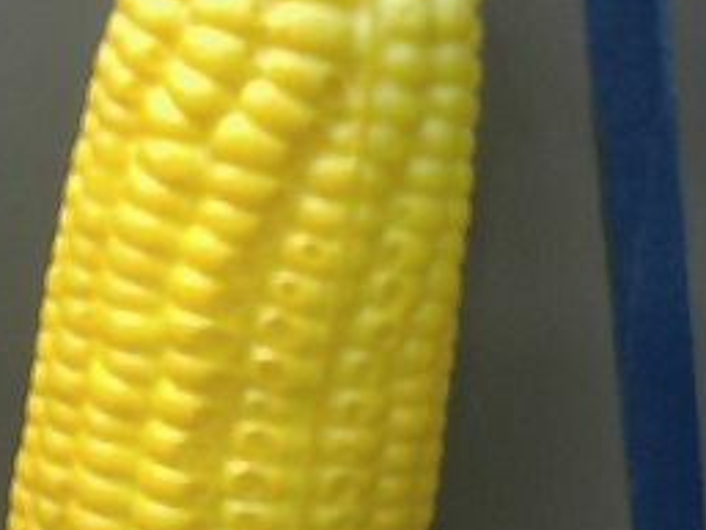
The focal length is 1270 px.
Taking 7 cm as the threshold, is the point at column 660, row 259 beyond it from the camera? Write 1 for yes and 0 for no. 1
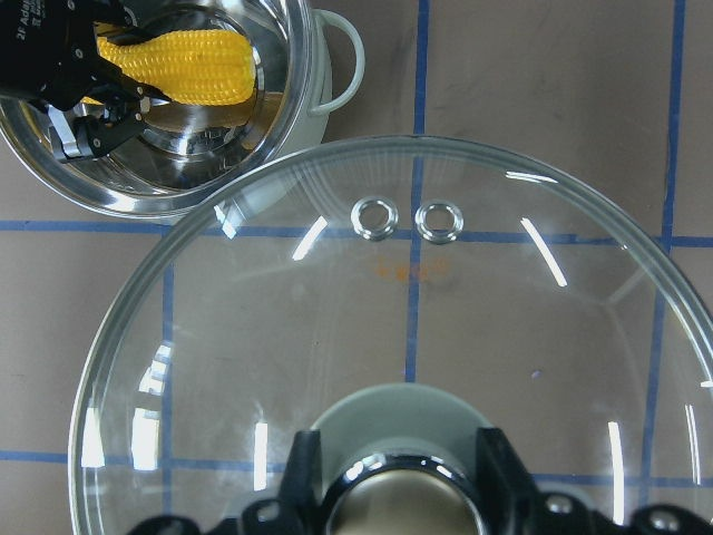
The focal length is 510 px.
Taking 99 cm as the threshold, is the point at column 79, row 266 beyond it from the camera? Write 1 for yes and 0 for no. 0
